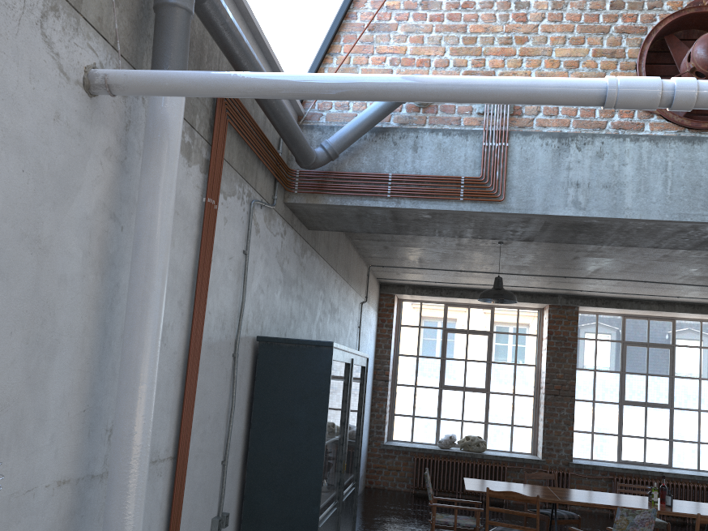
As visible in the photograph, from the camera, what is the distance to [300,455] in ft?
16.5

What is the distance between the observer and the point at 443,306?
1468 cm

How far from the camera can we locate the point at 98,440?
2.96 m

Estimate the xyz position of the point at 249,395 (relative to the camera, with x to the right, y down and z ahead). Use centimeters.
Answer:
(-76, 94, 520)

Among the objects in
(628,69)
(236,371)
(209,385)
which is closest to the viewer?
(209,385)

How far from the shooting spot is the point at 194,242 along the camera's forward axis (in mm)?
3932

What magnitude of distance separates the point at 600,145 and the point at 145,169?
12.9ft

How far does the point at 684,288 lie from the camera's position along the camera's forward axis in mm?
11622

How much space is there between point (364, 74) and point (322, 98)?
0.57 feet

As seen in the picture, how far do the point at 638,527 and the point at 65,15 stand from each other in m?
7.00

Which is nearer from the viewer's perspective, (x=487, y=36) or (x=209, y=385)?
(x=209, y=385)

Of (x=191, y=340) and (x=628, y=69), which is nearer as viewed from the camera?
(x=191, y=340)

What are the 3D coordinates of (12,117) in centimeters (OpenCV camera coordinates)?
(-109, -47, 228)

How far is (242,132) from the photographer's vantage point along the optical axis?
4.57 m

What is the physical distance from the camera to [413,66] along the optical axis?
6.05m

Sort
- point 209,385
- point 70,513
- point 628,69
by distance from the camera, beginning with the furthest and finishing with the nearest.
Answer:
point 628,69 → point 209,385 → point 70,513

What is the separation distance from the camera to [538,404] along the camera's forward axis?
14036mm

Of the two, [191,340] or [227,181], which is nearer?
[191,340]

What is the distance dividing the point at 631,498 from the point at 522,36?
566 centimetres

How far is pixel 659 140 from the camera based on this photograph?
5581 mm

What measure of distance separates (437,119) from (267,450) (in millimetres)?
2959

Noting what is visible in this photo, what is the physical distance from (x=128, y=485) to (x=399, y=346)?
478 inches

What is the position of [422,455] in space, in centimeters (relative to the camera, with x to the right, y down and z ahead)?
(129, 358, 1351)
